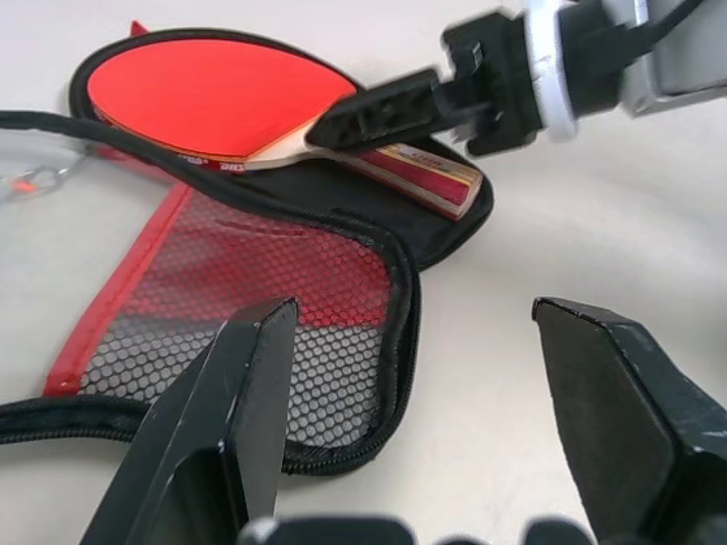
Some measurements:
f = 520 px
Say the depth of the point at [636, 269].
Its depth is about 28.2cm.
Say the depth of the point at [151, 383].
Its depth is about 18.4cm.
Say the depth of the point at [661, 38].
Its depth is about 19.2cm.
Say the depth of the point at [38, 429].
Its depth is about 16.5cm.
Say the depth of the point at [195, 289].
Its depth is about 21.9cm.
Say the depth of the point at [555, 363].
Its depth is about 9.6cm.
